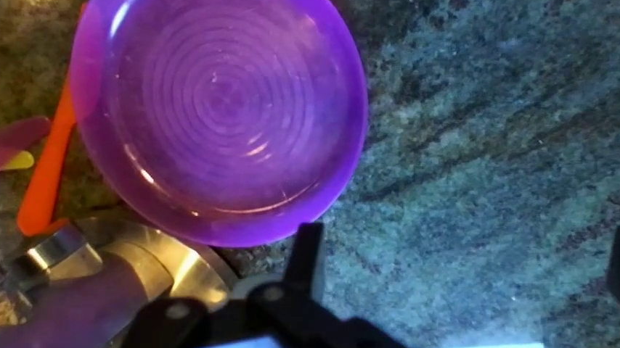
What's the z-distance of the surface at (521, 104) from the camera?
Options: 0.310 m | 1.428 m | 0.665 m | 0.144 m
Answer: 0.310 m
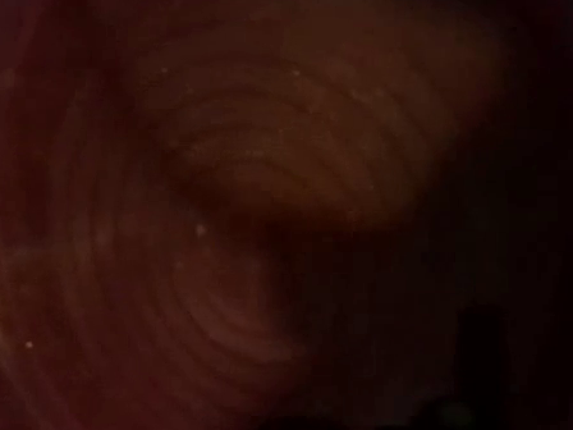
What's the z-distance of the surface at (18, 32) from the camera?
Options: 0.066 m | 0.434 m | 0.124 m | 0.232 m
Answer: 0.232 m
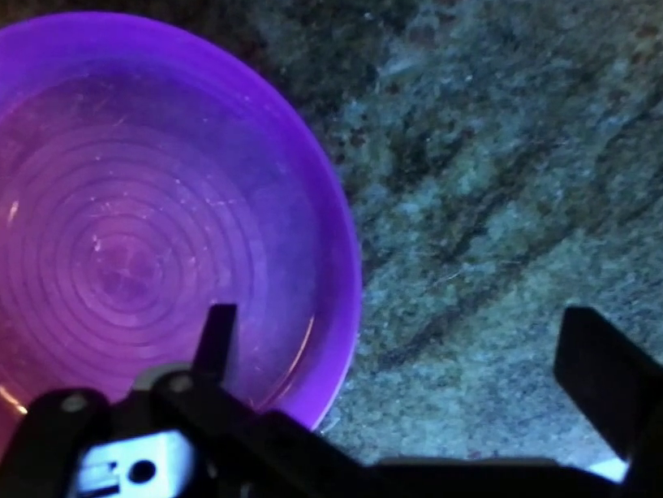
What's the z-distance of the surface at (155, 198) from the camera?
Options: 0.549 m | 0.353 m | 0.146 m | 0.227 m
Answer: 0.227 m
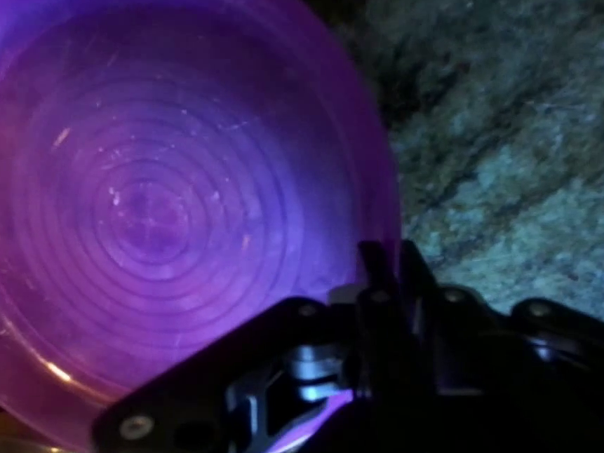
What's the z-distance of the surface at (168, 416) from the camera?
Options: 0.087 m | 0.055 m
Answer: 0.087 m
